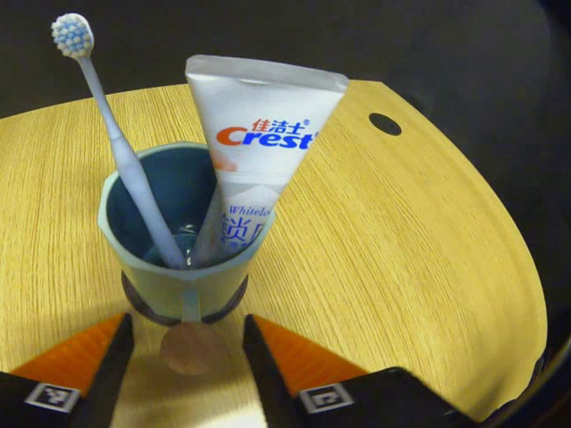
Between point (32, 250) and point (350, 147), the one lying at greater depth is point (350, 147).
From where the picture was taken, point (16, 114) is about 23.9 cm away.
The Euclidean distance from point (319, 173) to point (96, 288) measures 24.8 cm.
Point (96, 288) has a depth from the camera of 17.7 cm.
